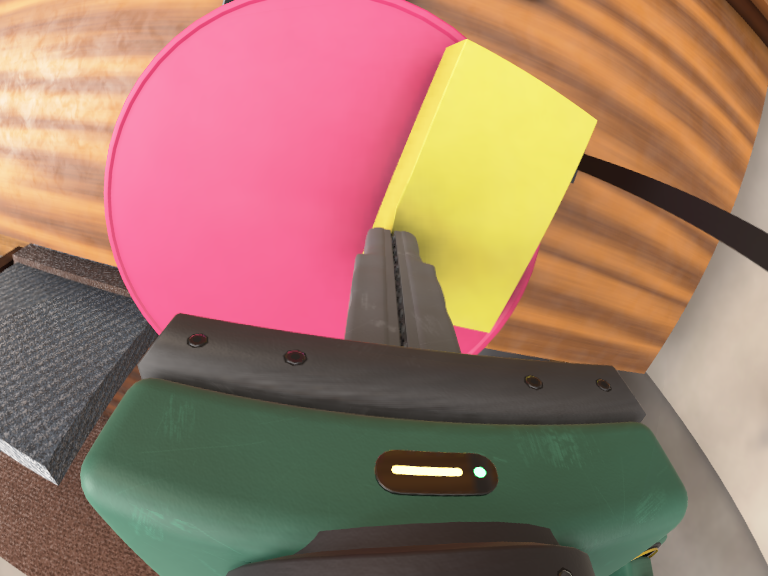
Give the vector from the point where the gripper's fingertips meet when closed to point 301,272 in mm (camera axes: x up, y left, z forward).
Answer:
(-8, 59, 61)

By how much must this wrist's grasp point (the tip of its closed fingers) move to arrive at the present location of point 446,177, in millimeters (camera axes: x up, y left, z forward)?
(36, -29, -11)

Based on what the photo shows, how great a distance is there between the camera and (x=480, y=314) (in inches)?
8.68

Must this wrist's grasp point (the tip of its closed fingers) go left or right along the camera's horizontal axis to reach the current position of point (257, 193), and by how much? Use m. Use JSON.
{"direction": "left", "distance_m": 0.083}

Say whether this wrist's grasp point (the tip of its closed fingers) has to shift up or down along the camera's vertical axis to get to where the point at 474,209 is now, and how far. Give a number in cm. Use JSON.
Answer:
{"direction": "up", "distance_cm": 2.3}

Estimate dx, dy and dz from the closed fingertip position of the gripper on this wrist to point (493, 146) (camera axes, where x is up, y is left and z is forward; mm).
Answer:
(53, -53, -15)

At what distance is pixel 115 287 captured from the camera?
2.341ft

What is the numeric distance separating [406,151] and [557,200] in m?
0.09

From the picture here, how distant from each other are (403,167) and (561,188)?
91 mm

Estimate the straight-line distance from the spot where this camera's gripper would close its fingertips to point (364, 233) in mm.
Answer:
53

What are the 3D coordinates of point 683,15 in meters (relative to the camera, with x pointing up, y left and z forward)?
(0.455, -0.500, 0.334)

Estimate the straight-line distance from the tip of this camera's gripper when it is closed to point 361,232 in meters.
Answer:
0.05

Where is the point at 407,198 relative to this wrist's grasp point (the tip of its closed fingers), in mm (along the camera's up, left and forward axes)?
(26, -9, -8)

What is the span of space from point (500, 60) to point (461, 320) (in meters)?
0.15

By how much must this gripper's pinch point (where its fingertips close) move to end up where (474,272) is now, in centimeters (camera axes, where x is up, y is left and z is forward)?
(-1.0, -5.0, 1.9)

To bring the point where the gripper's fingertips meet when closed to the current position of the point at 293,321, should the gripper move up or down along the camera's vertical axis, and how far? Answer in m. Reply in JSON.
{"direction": "down", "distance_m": 0.044}

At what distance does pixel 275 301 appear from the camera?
10.08 inches

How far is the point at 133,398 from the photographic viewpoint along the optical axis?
0.161ft

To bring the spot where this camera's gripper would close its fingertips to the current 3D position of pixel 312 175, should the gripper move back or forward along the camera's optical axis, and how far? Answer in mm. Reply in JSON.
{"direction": "forward", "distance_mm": 29}

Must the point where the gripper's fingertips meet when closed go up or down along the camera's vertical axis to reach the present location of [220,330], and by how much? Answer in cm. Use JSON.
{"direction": "down", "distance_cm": 2.8}
